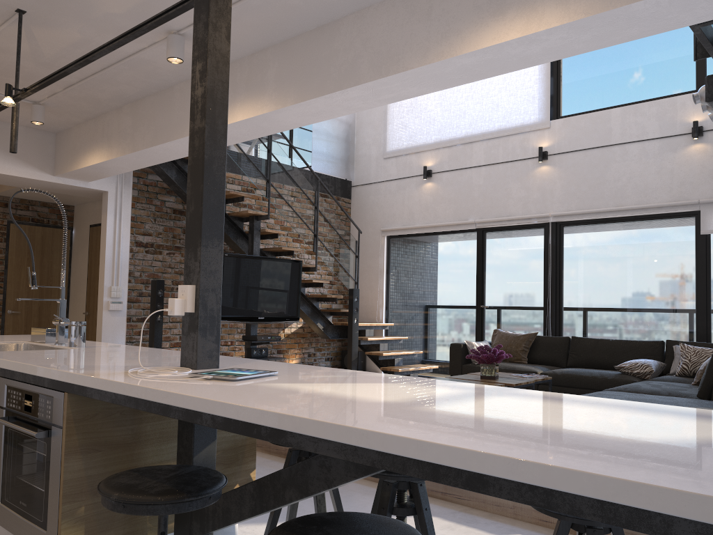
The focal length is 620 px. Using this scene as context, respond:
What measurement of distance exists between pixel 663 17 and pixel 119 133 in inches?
173

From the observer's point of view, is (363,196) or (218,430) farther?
(363,196)

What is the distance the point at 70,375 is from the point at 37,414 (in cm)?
32

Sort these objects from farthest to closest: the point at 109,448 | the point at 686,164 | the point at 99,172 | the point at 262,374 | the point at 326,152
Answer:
the point at 326,152, the point at 686,164, the point at 99,172, the point at 109,448, the point at 262,374

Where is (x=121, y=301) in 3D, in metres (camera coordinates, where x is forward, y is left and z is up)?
(6.82, 2.60, -0.27)

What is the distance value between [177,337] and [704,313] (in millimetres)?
5829

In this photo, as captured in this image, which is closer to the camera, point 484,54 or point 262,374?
point 262,374

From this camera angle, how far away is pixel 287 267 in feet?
24.3

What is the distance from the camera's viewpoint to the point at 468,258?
8.32 m

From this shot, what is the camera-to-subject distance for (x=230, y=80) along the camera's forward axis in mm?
4388

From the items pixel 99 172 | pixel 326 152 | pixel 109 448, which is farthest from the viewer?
pixel 326 152

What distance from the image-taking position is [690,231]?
6.55 metres

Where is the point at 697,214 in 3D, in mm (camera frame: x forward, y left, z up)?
(6503, -3590, 661)

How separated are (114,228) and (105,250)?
269 mm

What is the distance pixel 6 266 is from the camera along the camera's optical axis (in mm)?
7598

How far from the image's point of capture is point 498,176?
8015 mm

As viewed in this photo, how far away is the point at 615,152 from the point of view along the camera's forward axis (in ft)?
23.1

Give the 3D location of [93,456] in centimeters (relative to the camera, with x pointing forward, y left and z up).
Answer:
(208, 88, -60)

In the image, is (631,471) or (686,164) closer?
(631,471)

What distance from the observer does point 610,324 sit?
705cm

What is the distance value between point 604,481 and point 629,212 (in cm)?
667

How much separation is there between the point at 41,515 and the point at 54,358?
2.05 feet

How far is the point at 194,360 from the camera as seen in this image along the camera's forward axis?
7.07 ft
